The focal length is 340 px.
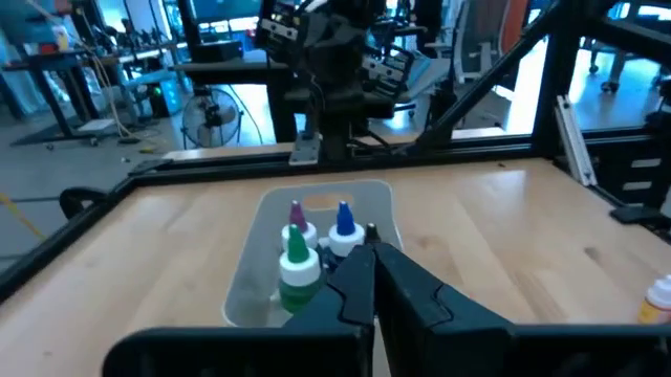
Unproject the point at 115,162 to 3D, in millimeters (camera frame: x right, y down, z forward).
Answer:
(-1984, -261, 3004)

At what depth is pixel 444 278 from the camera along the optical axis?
13.59 inches

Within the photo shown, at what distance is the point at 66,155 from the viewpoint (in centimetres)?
331.4

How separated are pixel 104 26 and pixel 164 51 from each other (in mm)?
799

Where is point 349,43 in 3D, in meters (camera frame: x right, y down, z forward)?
(0.012, -0.160, 0.365)

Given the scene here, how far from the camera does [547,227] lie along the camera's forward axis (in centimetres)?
40.5

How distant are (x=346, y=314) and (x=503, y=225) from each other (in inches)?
16.08

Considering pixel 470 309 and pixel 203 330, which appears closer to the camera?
pixel 203 330

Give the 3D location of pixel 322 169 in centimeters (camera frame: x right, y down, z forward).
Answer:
(-2.7, -3.9, 57.9)

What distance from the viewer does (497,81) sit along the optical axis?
52.8cm

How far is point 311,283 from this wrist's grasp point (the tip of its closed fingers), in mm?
132

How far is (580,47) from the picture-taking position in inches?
19.79

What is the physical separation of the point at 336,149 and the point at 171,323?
0.365 metres

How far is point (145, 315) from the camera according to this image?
330mm

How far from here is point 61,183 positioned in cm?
268.1

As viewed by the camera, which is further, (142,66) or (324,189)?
(142,66)

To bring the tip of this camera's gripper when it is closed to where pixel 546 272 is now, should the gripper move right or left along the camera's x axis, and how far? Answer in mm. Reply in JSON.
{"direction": "right", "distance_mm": 200}

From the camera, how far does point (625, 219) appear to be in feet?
1.303

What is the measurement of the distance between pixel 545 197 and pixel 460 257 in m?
0.190

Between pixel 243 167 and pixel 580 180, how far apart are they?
0.534 meters

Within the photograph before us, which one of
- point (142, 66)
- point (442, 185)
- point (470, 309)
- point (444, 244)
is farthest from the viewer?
point (142, 66)

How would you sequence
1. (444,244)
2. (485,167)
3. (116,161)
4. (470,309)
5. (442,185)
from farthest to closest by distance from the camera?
1. (116,161)
2. (485,167)
3. (442,185)
4. (444,244)
5. (470,309)

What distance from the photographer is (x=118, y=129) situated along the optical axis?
3596mm

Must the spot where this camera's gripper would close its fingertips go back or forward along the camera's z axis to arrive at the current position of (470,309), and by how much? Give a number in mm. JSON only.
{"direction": "back", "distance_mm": 46}

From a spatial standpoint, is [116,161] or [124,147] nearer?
[116,161]

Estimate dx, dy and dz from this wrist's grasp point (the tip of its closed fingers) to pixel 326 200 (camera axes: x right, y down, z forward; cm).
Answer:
(-2.3, -1.0, 27.5)

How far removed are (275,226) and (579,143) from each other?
46.6 centimetres
